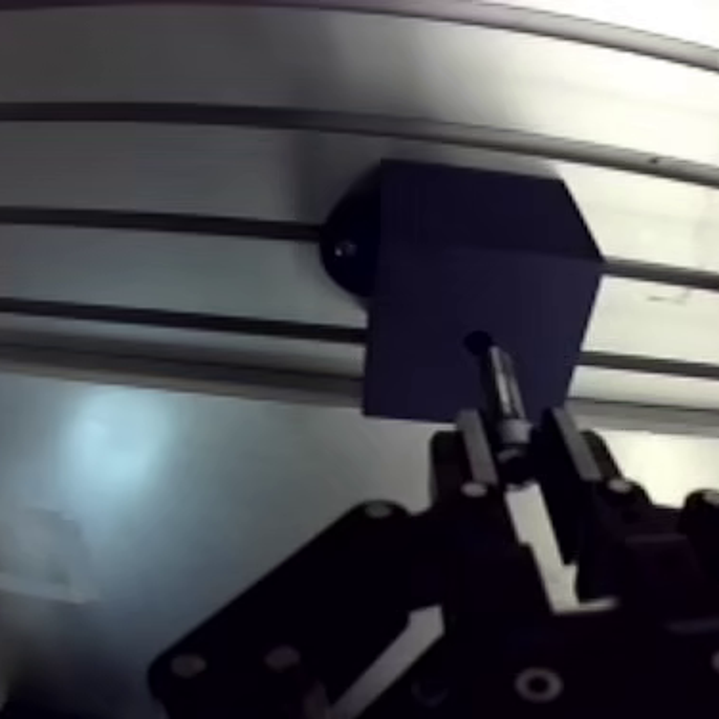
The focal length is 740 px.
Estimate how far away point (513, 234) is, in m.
0.242
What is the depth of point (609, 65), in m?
0.256
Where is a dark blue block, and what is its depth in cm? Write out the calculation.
Pixel: (488, 261)
Endpoints: (373, 291), (595, 291)
Span in pixels = 595 - 373 = 222 px
Physical span ≈ 7.4 cm
Distance = focal length · physical span / span in pixels = 740 · 7.4 / 222 = 24.7 cm
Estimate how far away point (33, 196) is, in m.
0.292
